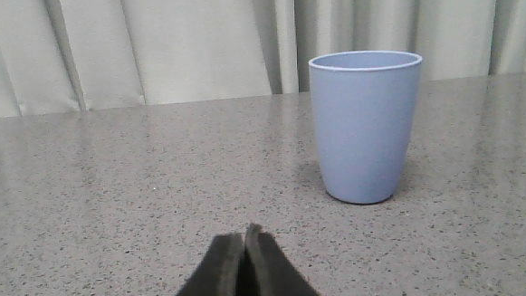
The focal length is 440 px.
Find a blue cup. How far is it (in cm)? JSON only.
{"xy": [365, 126], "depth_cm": 30.3}
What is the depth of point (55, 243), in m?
0.315
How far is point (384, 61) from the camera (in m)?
0.348
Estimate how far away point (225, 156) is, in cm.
45.6
